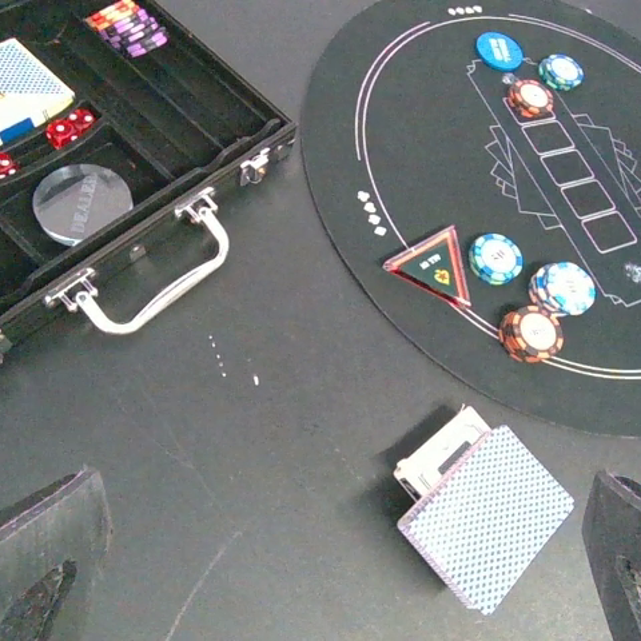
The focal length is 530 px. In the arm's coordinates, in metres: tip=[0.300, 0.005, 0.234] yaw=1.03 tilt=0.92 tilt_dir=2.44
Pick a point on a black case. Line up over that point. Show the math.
Black case: at (183, 127)
Spot straight below the gripper: (264, 554)
Error right in the image ~ -0.084 m
Error up in the image ~ 0.287 m
Image right, in the arm's axes = (cos(yaw), sin(yaw)) = (cos(1.03), sin(1.03)) = (0.515, 0.857)
Image up, in the arm's axes = (-sin(yaw), cos(yaw)) = (-0.857, 0.515)
Move = error right * image right + error up * image up = -0.084 * (0.515, 0.857) + 0.287 * (-0.857, 0.515) = (-0.289, 0.076) m
Target = tip + move = (0.300, 0.005) + (-0.289, 0.076) = (0.011, 0.081) m
Length of the move = sqrt((-0.289)**2 + 0.076**2) = 0.299 m
Lined up before the move (within 0.02 m)? 0.299 >= 0.02, so no
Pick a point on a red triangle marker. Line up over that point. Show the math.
Red triangle marker: at (432, 266)
Spot straight below the gripper: (264, 554)
Error right in the image ~ 0.108 m
Error up in the image ~ 0.200 m
Image right, in the arm's axes = (cos(yaw), sin(yaw)) = (cos(1.03), sin(1.03)) = (0.515, 0.857)
Image up, in the arm's axes = (-sin(yaw), cos(yaw)) = (-0.857, 0.515)
Move = error right * image right + error up * image up = 0.108 * (0.515, 0.857) + 0.200 * (-0.857, 0.515) = (-0.116, 0.196) m
Target = tip + move = (0.300, 0.005) + (-0.116, 0.196) = (0.184, 0.201) m
Length of the move = sqrt((-0.116)**2 + 0.196**2) = 0.228 m
Lined up before the move (within 0.02 m)? 0.228 >= 0.02, so no
